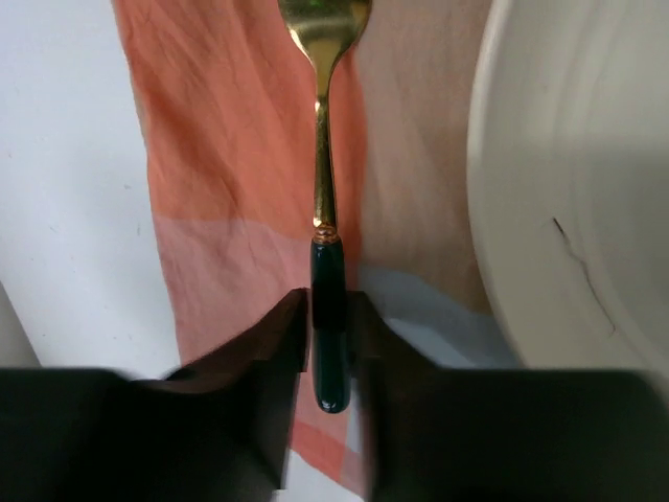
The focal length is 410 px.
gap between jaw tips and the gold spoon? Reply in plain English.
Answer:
0.088 metres, roughly.
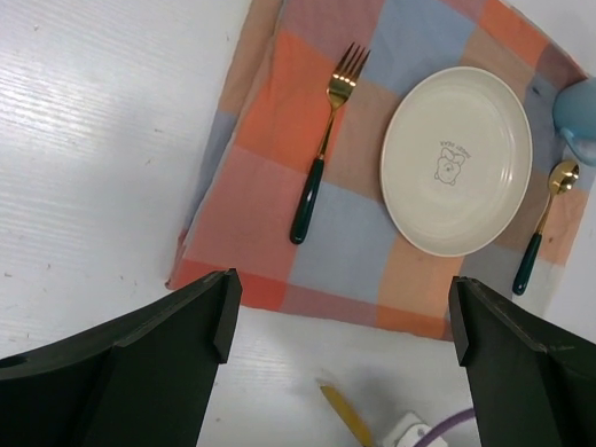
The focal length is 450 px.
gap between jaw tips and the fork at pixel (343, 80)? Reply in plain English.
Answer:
0.308 metres, roughly.
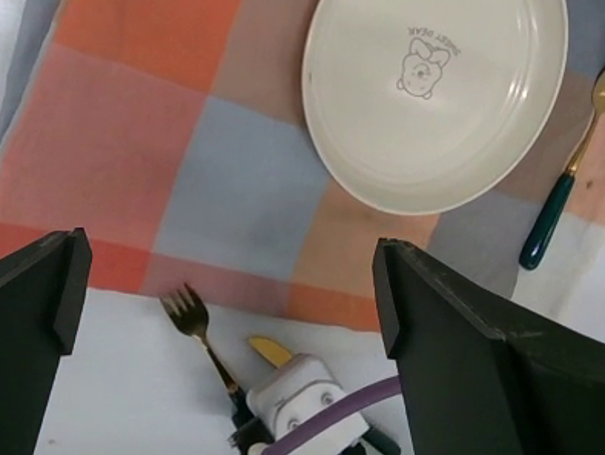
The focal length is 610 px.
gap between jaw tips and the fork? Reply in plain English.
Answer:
0.258 metres, roughly.
